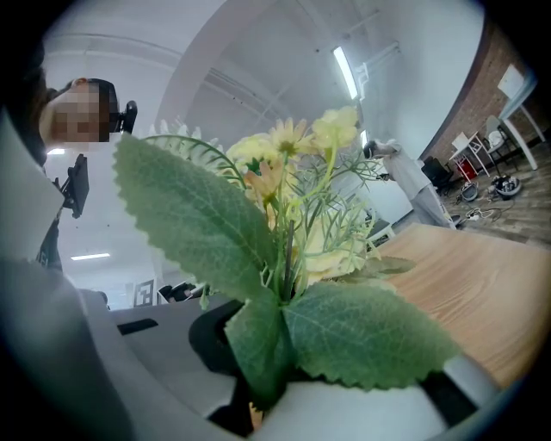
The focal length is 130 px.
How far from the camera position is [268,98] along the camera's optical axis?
181.5cm

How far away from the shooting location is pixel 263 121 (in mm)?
2234

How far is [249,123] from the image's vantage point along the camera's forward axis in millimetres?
2138

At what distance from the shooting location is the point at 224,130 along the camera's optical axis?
2.029 metres

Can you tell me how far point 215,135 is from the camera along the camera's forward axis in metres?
2.027

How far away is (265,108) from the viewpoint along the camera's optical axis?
1974 mm

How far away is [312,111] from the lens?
2470 millimetres

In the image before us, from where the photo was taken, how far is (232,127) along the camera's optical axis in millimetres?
2046

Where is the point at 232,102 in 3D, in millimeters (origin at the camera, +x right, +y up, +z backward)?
(-726, 1881, -1627)

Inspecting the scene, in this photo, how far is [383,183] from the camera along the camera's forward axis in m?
4.243

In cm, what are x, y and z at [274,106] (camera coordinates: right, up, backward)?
(-5.1, 210.6, -200.4)

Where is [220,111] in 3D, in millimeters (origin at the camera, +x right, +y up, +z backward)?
(-920, 1754, -1684)
